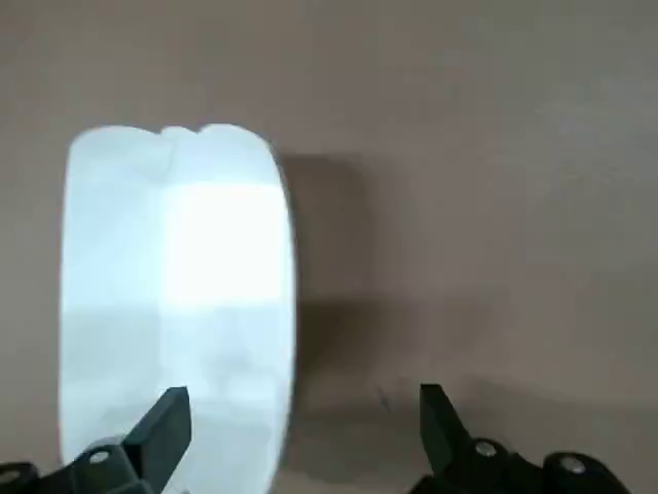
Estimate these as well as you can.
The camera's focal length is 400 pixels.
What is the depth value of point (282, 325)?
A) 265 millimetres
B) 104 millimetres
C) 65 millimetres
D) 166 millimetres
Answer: D
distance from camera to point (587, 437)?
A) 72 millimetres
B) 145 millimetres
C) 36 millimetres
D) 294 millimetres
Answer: B
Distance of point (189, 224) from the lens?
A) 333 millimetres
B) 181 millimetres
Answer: B
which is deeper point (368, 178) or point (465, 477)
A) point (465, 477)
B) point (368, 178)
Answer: B
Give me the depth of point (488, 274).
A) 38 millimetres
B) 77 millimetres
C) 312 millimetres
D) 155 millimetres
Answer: D
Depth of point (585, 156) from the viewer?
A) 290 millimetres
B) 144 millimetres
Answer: B
